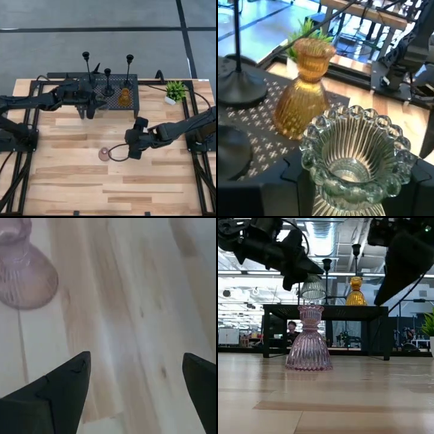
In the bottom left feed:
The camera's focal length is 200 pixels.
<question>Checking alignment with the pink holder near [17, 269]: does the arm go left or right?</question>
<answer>Left!</answer>
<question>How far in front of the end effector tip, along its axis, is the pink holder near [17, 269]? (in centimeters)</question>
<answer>Roughly 8.4 centimeters ahead of the tips.</answer>
